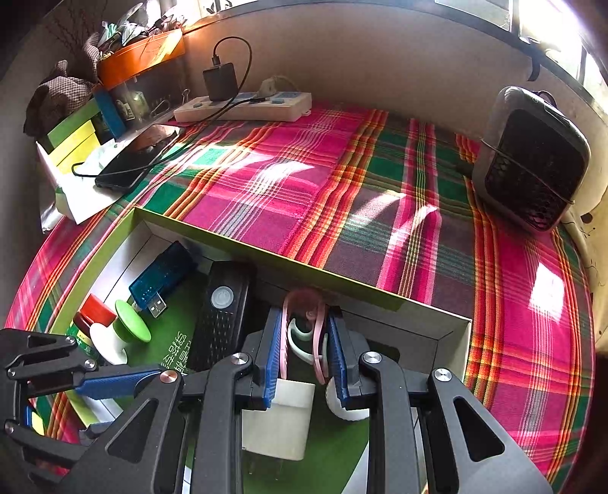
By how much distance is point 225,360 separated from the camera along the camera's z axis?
0.076 meters

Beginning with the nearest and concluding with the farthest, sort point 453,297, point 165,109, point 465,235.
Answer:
point 453,297, point 465,235, point 165,109

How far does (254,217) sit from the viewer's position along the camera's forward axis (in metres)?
0.183

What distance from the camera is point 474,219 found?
173mm

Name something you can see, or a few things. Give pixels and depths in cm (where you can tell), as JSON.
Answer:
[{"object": "plaid cloth", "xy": [342, 171], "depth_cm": 21.3}, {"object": "power strip", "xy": [243, 108], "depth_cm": 29.4}, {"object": "white plug", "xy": [279, 422], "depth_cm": 8.3}, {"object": "phone", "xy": [137, 156], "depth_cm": 24.7}, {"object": "small grey heater", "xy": [532, 163]}]

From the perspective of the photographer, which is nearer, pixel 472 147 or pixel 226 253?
pixel 226 253

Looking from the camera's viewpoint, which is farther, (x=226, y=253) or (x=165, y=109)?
(x=165, y=109)

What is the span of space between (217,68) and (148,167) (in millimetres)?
199

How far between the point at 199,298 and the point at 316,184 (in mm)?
135

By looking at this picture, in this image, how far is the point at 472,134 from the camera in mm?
268

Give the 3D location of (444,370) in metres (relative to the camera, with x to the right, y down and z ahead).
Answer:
(0.051, 0.041, 0.065)

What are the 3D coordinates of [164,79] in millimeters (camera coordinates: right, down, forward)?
(-327, -418, 364)

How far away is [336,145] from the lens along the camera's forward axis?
0.799 ft

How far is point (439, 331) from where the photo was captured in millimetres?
105

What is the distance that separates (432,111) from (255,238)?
1.138 ft

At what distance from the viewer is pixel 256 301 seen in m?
0.139

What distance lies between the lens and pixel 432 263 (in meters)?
0.151

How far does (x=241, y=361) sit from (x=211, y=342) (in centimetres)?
3.6
